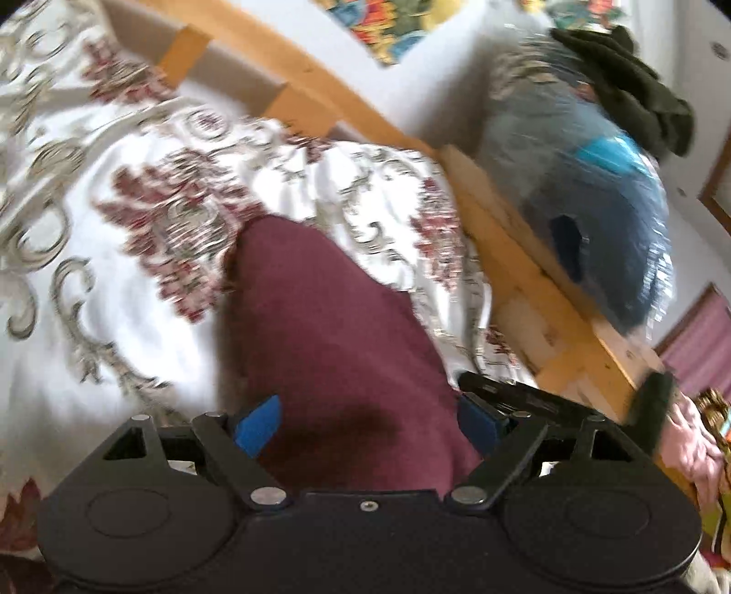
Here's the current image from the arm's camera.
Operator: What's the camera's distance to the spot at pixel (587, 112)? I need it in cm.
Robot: 43.1 centimeters
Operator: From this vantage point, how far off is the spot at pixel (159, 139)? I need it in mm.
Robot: 263 millimeters
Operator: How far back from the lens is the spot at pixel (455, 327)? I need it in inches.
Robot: 19.1 inches
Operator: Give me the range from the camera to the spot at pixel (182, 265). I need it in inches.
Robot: 9.0 inches
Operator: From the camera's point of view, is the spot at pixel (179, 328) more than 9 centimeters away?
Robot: Yes
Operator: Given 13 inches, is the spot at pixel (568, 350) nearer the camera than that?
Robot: No
